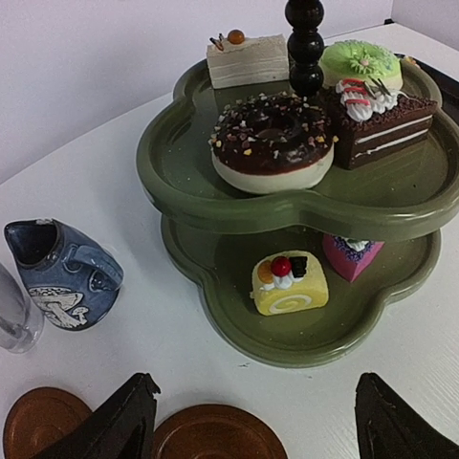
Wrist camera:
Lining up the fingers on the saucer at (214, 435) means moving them 1.2 inches to the left and 5.6 inches down.
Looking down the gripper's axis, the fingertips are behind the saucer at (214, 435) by 2.3 inches.
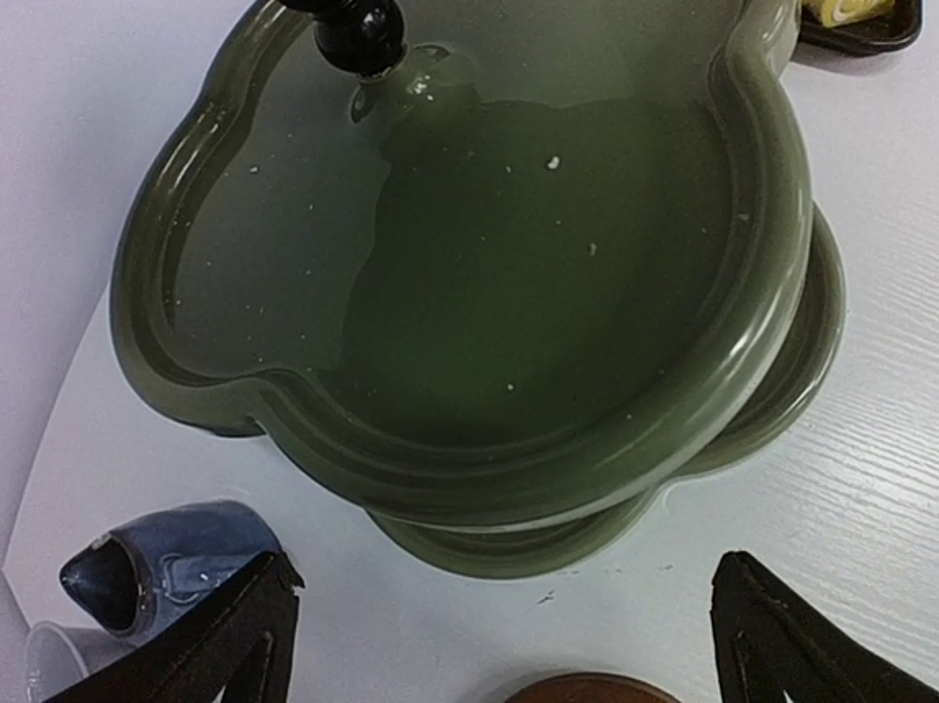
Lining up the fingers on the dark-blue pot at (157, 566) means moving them 6.1 inches to the left and 4.0 inches down.
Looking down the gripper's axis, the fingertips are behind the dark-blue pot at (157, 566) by 2.5 inches.
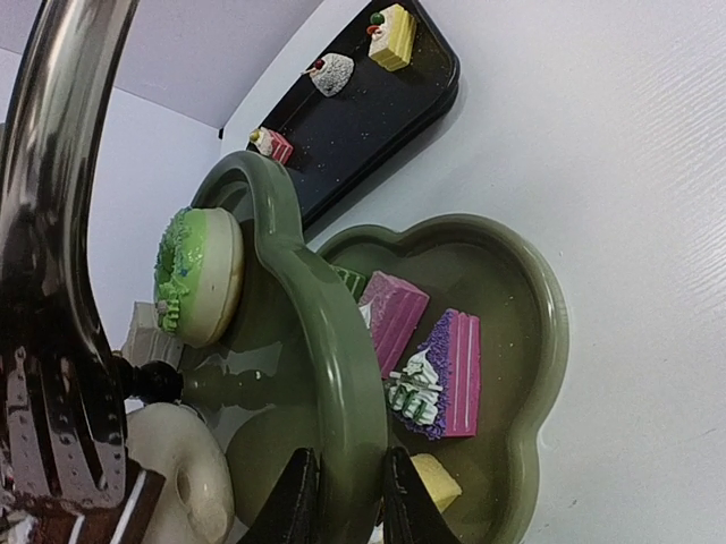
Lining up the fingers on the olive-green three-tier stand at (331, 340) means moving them 0.2 inches to the left and 1.0 inches up.
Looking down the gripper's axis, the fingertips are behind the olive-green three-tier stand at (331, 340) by 0.8 inches.
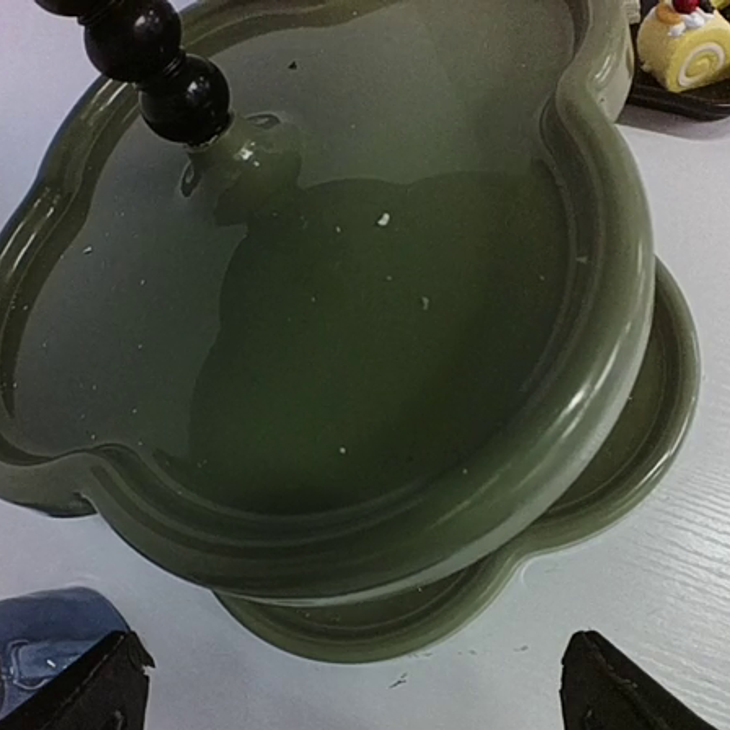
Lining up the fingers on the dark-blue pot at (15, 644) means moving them 6.0 inches to the left and 4.0 inches down.
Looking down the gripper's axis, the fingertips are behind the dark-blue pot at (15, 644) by 2.6 inches.
